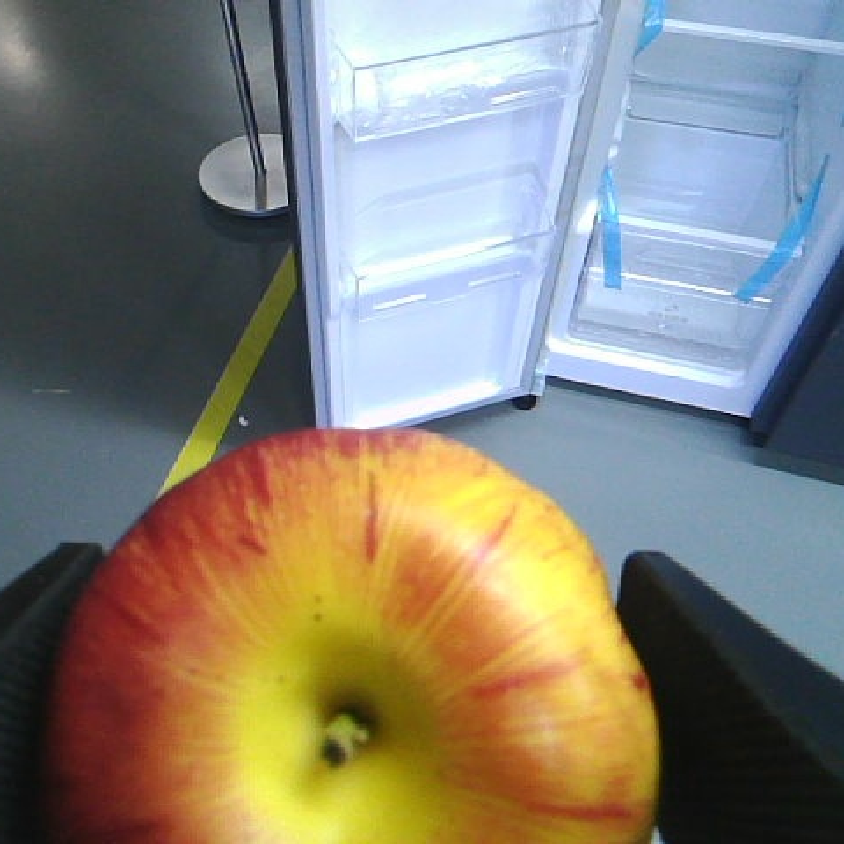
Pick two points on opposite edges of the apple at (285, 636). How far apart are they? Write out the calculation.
Physical span ~ 6.0 cm
Edges: (65, 636), (625, 636)
Span in pixels = 625 - 65 = 560 px
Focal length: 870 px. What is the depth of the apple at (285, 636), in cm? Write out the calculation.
Distance = focal length * physical span / span in pixels = 870 * 6.0 / 560 = 9.3 cm
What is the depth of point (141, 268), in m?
1.778
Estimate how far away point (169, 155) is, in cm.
202.2
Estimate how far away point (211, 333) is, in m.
1.656
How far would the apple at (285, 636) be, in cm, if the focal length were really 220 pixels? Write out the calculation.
Distance = focal length * physical span / span in pixels = 220 * 6.0 / 560 = 2.4 cm
